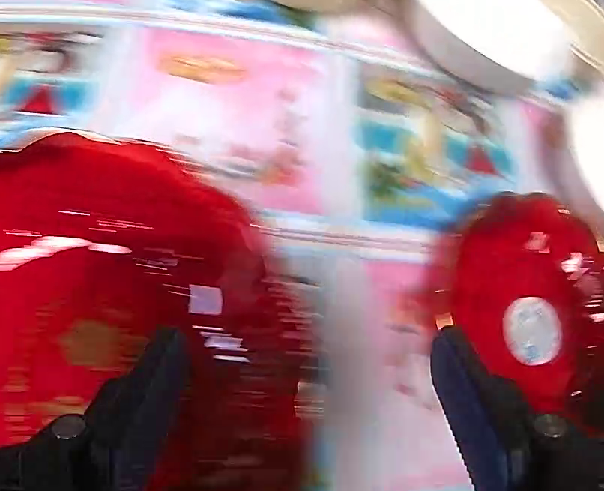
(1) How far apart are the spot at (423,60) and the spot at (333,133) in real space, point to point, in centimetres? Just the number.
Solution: 11.5
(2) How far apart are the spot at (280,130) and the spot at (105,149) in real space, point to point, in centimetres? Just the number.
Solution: 11.0
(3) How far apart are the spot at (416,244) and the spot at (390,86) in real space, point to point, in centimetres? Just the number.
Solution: 11.8
